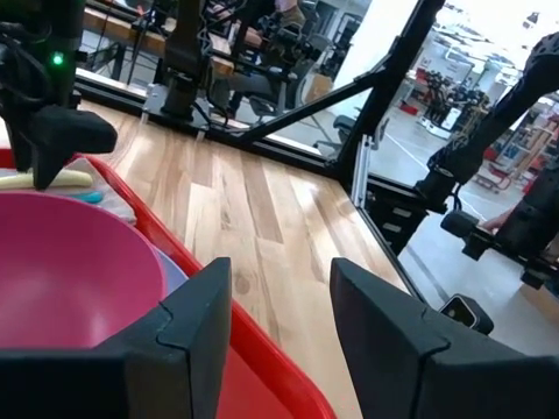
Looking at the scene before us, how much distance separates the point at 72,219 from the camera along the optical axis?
27.1 cm

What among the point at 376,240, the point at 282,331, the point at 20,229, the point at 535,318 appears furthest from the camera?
the point at 535,318

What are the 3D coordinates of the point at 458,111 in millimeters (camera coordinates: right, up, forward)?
(2199, 1215, 4832)

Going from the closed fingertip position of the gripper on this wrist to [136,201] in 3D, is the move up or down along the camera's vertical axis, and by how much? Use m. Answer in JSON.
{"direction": "up", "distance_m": 0.029}

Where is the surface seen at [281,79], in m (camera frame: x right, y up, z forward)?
(0.006, 0.706, 2.068)

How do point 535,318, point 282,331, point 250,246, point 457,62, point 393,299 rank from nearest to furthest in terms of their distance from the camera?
point 393,299, point 282,331, point 250,246, point 535,318, point 457,62

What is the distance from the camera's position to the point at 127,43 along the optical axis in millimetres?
1545

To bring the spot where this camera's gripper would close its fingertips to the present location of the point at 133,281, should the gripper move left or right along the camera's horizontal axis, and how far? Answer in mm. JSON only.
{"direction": "left", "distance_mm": 103}

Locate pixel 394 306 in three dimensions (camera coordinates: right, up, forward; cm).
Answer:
(2.2, -1.9, 7.6)

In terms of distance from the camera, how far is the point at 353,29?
4569mm

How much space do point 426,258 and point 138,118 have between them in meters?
2.695

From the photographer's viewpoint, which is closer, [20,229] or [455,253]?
[20,229]

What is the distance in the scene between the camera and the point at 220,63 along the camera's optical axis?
1.637 meters

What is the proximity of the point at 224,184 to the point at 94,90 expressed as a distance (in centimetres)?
32.5

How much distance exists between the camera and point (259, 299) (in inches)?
15.61

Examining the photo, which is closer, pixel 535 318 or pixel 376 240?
pixel 376 240

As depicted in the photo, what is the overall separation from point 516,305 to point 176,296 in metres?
3.360

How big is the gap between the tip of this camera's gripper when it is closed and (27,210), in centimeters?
23.6

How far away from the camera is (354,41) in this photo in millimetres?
4576

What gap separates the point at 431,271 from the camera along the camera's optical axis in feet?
9.123

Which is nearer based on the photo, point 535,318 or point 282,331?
point 282,331

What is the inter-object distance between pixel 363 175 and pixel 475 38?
15.732 ft

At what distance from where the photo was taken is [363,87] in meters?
0.734

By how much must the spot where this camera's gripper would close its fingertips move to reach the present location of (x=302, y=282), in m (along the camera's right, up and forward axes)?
(0.025, -0.067, 0.346)

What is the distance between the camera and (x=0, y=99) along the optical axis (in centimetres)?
30.5

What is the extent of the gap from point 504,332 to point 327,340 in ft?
8.390

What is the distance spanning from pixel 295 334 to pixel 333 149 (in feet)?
2.247
